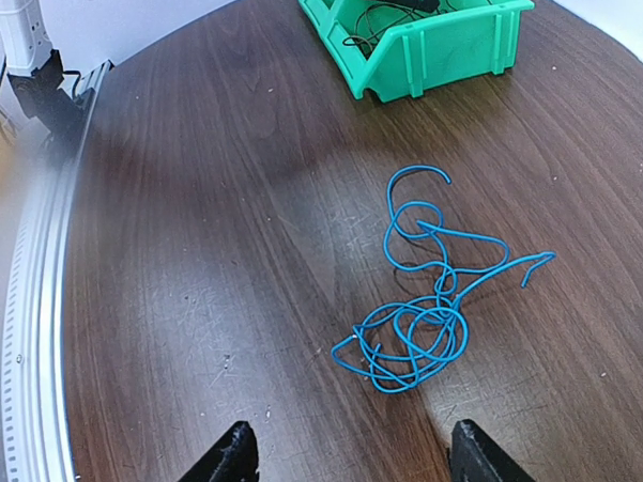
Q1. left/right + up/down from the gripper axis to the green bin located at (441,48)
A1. right 7.7 centimetres, up 13.5 centimetres

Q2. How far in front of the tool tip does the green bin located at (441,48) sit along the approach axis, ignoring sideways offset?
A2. 25.2 centimetres

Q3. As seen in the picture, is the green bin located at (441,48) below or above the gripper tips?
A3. above

